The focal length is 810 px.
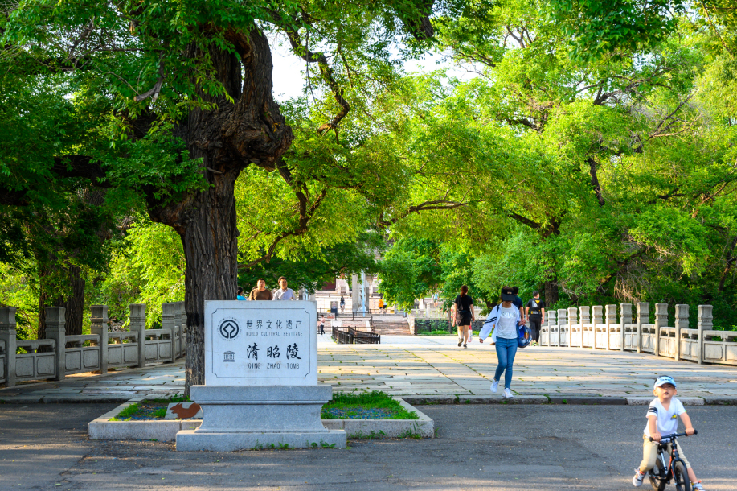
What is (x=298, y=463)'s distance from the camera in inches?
334

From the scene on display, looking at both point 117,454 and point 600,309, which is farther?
point 600,309

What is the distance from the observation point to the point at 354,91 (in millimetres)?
18488

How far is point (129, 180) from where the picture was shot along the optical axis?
36.0 ft

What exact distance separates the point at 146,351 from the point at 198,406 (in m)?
11.8

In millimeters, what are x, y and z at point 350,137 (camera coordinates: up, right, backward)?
(2593, -444, -19392)

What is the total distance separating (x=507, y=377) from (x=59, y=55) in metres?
8.39

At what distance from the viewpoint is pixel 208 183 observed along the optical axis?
39.8 feet

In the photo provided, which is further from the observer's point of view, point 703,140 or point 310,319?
point 703,140

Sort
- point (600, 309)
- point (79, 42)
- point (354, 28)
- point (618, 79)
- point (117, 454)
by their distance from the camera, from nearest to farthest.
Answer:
point (117, 454)
point (79, 42)
point (354, 28)
point (618, 79)
point (600, 309)

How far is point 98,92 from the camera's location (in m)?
11.7

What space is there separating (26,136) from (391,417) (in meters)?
6.32

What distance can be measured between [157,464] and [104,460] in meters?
0.71

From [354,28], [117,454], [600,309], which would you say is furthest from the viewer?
[600,309]

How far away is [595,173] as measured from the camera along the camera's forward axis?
32475 millimetres

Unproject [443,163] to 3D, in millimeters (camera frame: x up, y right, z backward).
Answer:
(2225, 2035, -22099)

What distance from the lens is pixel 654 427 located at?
6.91 meters

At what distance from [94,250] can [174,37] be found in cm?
796

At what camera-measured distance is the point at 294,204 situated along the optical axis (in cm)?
2382

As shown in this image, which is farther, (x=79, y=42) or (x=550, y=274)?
(x=550, y=274)

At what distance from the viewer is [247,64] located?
12166 millimetres

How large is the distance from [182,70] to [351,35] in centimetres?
540

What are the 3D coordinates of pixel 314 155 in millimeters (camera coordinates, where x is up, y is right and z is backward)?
(1943, -1167, -17525)
